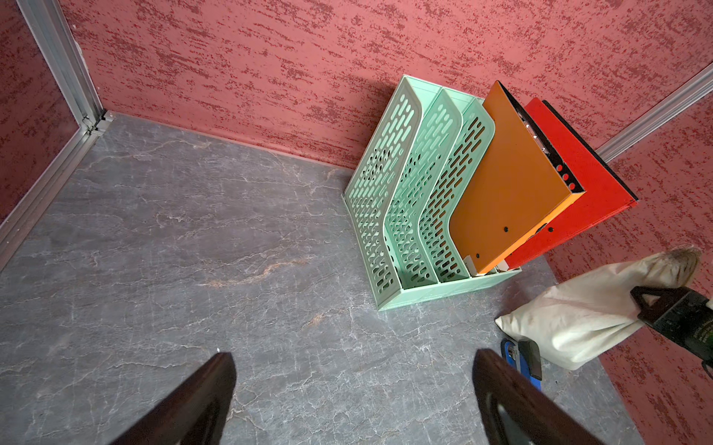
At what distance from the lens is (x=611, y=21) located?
17.82 inches

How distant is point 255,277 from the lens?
411 millimetres

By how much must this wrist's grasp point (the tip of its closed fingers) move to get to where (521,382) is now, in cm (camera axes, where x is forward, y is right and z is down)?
(-2.1, 5.0, -0.5)

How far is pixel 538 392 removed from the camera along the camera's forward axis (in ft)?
0.232

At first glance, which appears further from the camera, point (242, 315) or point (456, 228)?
point (456, 228)

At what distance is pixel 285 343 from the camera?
37.6 cm

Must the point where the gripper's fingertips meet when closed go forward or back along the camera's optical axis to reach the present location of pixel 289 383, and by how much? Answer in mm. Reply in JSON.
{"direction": "forward", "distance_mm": 256}

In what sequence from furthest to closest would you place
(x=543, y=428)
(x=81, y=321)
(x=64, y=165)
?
(x=64, y=165), (x=81, y=321), (x=543, y=428)

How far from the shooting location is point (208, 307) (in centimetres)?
36.3

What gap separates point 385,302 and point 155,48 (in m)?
0.566

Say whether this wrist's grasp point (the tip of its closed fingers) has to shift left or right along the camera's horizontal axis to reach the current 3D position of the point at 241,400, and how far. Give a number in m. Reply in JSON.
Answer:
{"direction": "left", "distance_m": 0.144}

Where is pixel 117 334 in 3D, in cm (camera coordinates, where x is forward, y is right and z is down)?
(31.1, -29.4, 13.3)

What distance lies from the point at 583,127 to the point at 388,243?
23.15 inches

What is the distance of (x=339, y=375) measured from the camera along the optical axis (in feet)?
1.247

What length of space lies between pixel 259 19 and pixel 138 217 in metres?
0.354

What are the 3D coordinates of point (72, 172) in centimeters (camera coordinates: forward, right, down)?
(39.2, -44.2, -7.1)

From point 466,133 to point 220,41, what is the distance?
18.08 inches

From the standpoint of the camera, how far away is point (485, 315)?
55.4 centimetres

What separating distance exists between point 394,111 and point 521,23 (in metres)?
0.285

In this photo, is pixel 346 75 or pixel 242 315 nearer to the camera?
pixel 242 315

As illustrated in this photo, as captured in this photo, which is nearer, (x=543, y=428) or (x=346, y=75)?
(x=543, y=428)

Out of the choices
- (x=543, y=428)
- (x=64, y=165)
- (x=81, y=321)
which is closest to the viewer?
(x=543, y=428)

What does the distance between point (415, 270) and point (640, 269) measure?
33.6 centimetres

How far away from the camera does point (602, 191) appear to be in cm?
37.4

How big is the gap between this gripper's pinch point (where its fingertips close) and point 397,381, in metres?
0.374

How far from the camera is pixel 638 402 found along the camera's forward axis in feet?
1.958

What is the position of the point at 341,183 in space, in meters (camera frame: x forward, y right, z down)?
(0.605, -0.031, -0.086)
